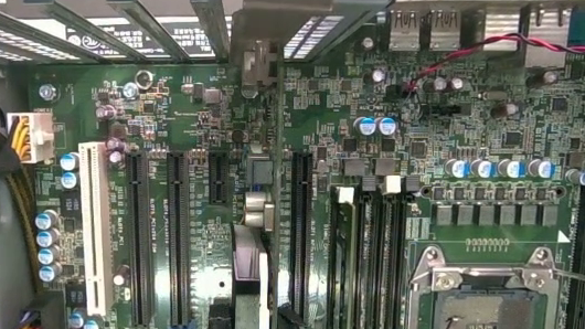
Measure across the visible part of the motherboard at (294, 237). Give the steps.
Physical size ≈ 26.9 cm
Opposite edges: (44, 252), (576, 221)
Apparent size = √((576 − 44)² + (252 − 221)²) = 533 px
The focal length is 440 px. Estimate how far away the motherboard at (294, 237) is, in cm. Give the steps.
Distance from the camera = focal length × physical size / apparent size = 440 × 26.9 / 533 = 22.2 cm
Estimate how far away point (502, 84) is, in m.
0.208
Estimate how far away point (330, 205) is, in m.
0.219
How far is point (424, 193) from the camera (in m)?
0.217
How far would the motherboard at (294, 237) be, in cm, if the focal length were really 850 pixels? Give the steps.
Distance from the camera = focal length × physical size / apparent size = 850 × 26.9 / 533 = 42.9 cm
